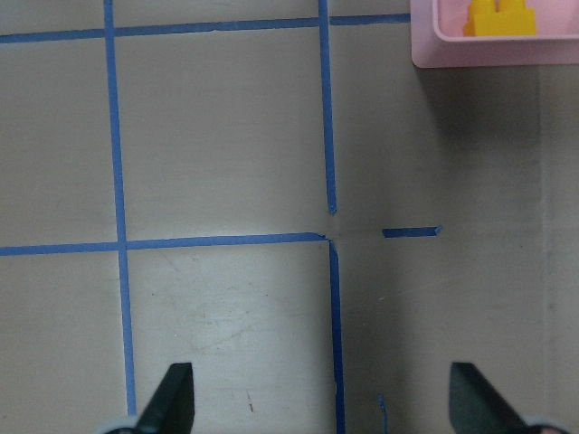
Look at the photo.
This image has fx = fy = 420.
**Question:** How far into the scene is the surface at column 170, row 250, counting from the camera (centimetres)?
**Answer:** That's 47.9 cm.

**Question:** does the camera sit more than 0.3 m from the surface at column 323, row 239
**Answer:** yep

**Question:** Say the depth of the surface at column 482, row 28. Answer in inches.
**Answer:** Estimated at 17.3 in.

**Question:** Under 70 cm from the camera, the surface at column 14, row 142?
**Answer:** yep

